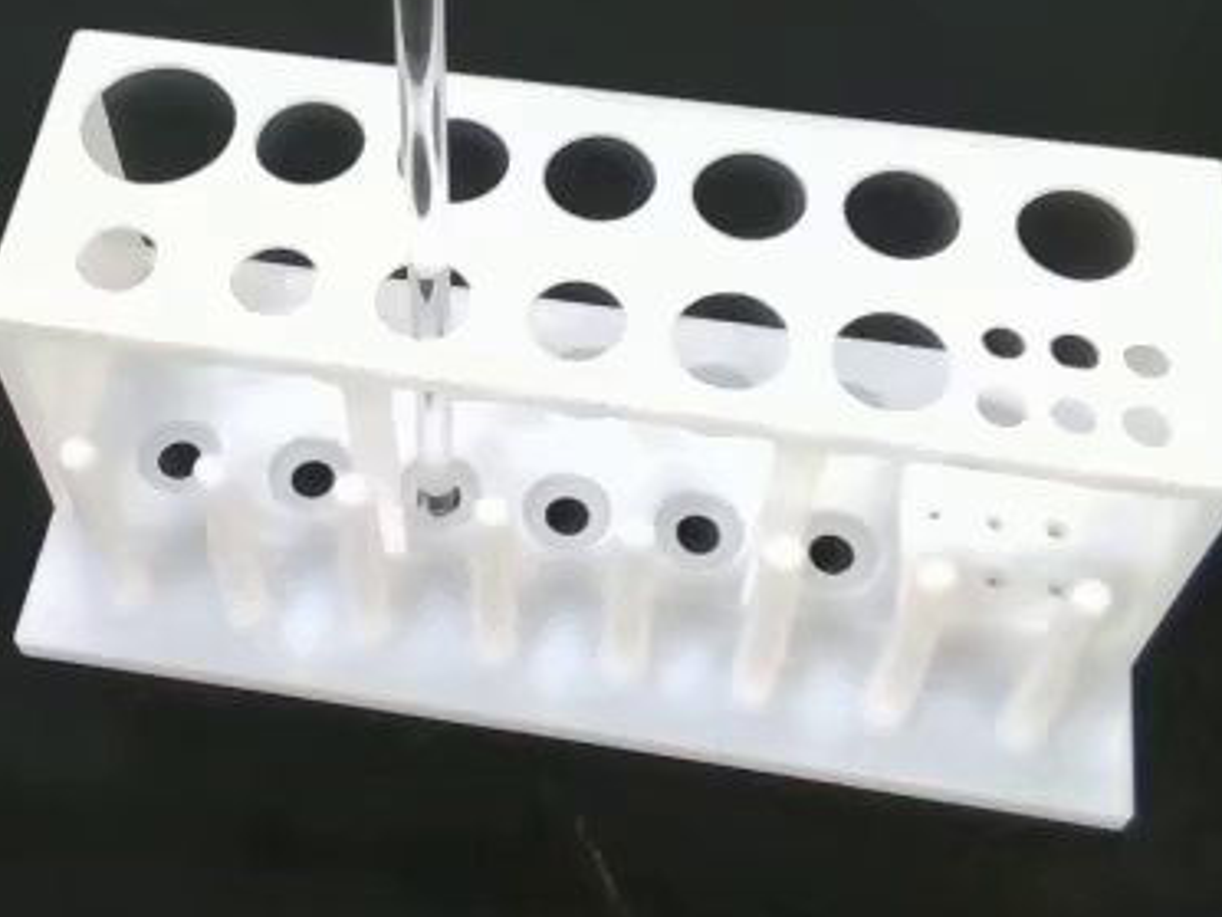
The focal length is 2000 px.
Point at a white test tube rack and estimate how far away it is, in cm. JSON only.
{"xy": [615, 405], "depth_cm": 35.6}
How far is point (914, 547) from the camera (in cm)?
41.7
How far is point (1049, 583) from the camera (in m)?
0.411
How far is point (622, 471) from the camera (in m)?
0.439
